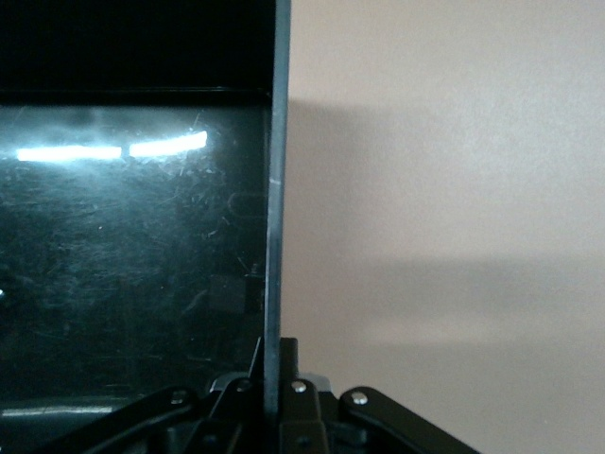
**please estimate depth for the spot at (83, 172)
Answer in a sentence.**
The spot at (83, 172) lies at roughly 193 mm from the camera.

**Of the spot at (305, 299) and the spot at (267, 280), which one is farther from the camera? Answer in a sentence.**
Measured from the camera, the farther of the spot at (267, 280) and the spot at (305, 299) is the spot at (305, 299).

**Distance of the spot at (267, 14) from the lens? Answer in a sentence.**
The depth of the spot at (267, 14) is 124 mm.

